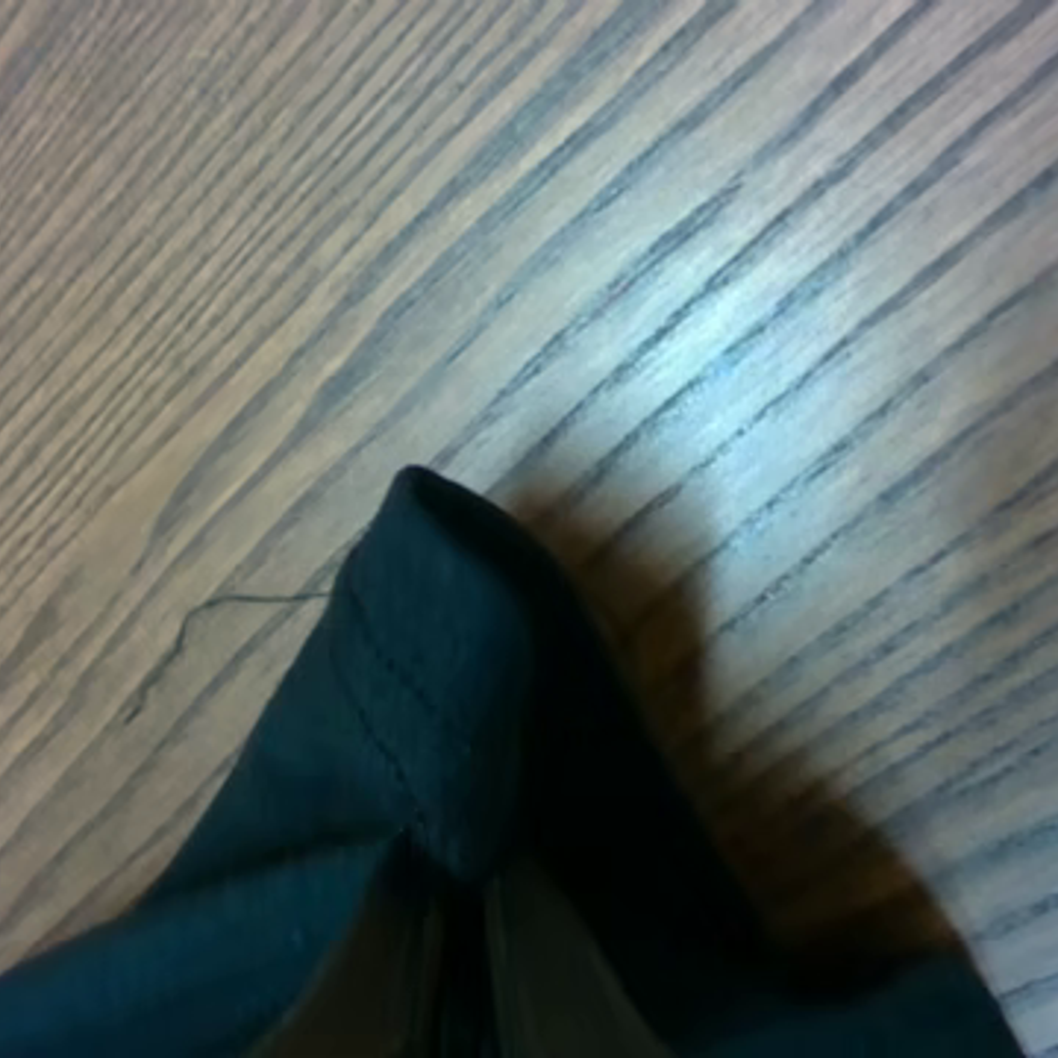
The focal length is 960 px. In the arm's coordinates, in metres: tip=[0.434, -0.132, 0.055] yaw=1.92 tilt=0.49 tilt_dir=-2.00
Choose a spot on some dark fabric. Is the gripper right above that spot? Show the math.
Dark fabric: pixel (448, 750)
Spot straight below the gripper: (596, 719)
Offset right in the image ~ -0.021 m
Offset up in the image ~ -0.005 m
Image right, in the arm's axes = (cos(yaw), sin(yaw)) = (cos(1.92), sin(1.92)) = (-0.342, 0.940)
Image up, in the arm's axes = (-sin(yaw), cos(yaw)) = (-0.940, -0.342)
Move = offset right * image right + offset up * image up = -0.021 * (-0.342, 0.940) + (-0.005) * (-0.940, -0.342) = (0.012, -0.018) m
Goal = tip + move = (0.434, -0.132) + (0.012, -0.018) = (0.446, -0.150) m
Length of the move = sqrt(0.012**2 + (-0.018)**2) = 0.022 m
Lined up (within 0.02 m)? 0.022 >= 0.02, so no
